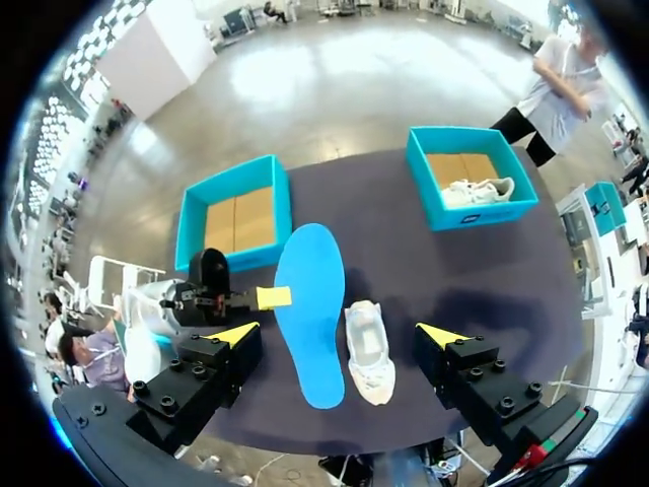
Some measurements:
[request] Compute the depth of the shoe at pixel column 368, row 350 in camera coordinates. [centimetres] Roughly is fine. Use a full sentence.
[reply] From where the picture was taken, the shoe at pixel column 368, row 350 is about 46cm away.
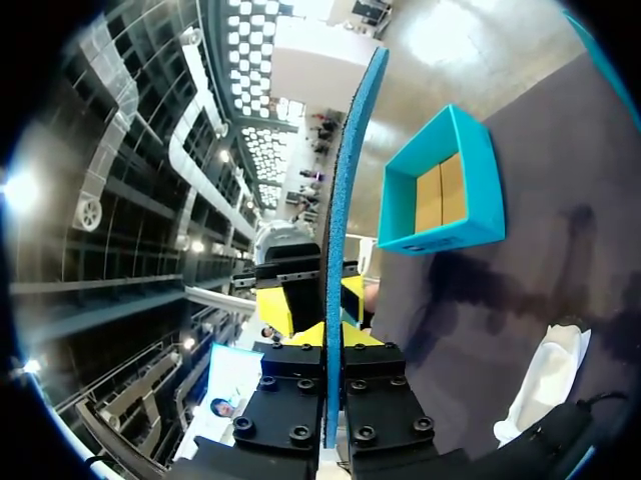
[request] Compute the depth of pixel column 199, row 390 in camera coordinates. [centimetres] Roughly is fine. Use a full sentence.
[reply] From where the picture was taken, pixel column 199, row 390 is about 558cm away.
